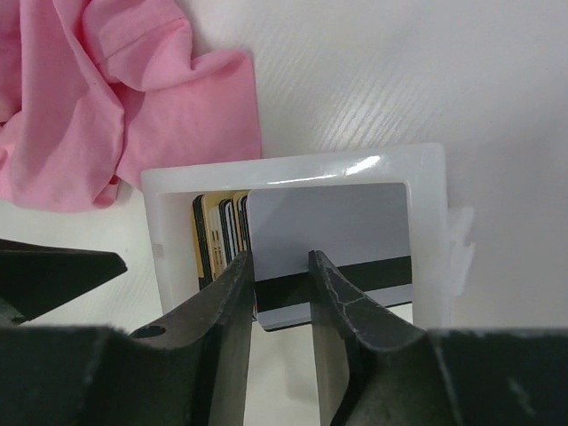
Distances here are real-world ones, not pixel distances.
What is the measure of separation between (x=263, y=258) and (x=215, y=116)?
114mm

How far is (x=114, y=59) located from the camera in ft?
0.73

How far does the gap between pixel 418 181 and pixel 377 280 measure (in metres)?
0.04

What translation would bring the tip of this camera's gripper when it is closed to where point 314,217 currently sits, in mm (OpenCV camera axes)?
(13, -15, 2)

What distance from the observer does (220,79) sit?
22.2cm

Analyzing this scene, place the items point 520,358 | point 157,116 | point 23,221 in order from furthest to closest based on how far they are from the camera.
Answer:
point 23,221
point 157,116
point 520,358

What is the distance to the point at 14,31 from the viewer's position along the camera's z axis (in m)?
0.23

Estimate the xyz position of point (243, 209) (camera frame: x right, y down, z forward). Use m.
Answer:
(-0.016, -0.001, 0.157)

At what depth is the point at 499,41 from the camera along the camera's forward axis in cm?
15.5

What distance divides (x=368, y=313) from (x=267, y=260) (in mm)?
72

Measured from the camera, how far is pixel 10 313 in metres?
0.21

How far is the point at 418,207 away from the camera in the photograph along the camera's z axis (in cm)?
14.1

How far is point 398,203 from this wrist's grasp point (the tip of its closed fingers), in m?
0.05

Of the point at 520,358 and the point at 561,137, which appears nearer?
the point at 520,358

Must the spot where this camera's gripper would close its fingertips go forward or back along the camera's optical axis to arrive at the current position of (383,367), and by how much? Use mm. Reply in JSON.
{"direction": "back", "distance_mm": 104}

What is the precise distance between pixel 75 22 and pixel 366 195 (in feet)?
0.61

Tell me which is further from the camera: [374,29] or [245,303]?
[374,29]

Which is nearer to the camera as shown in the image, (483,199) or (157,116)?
(483,199)

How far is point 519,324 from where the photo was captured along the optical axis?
17.1cm

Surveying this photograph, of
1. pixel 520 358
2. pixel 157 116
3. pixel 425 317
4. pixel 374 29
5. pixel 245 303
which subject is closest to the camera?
pixel 520 358

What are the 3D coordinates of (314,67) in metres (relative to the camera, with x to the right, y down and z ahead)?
(0.016, -0.075, 0.196)

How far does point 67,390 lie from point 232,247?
0.13 m

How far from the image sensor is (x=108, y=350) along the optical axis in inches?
1.31

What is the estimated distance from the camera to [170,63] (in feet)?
0.71

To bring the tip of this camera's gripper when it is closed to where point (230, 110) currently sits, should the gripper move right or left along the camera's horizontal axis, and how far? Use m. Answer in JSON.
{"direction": "left", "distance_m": 0.030}

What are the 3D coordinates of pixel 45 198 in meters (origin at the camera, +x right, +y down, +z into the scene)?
(-0.182, -0.011, 0.292)
